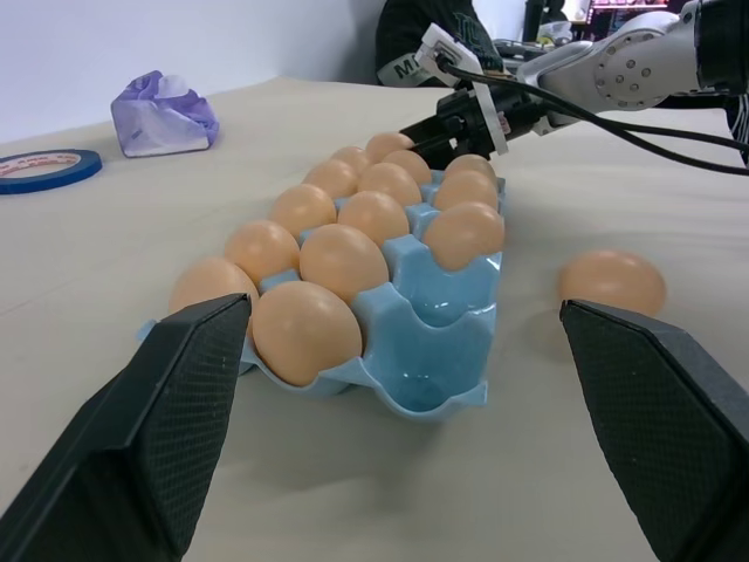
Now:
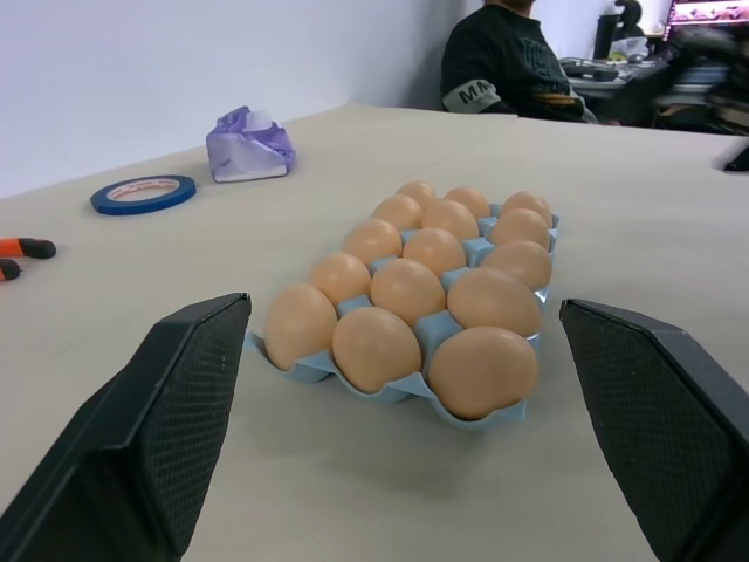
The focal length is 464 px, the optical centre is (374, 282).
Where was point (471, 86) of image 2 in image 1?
[406, 59]
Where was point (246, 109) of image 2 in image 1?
[158, 74]
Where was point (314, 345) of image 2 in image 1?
hidden
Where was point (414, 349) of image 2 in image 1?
[354, 330]
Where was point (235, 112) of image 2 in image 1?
[145, 77]
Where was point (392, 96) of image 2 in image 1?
[325, 71]
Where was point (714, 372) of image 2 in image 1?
on the gripper
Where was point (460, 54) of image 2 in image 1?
[393, 28]
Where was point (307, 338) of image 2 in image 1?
hidden
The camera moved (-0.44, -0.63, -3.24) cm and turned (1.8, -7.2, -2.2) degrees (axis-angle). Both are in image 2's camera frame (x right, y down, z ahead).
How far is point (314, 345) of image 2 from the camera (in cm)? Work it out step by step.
Match in image 1: hidden, so can't triangulate
Estimated depth ≈ 19.4 cm
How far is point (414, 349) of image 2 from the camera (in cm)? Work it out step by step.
Match in image 1: (354, 330)
Lens distortion: small
Without the rotation = (354, 330) rotated by (-1.8, 7.2, 2.2) degrees = (410, 345)
Shift in x = 410 − 414 = -4 px, too small to triangulate
Estimated depth ≈ 18.7 cm
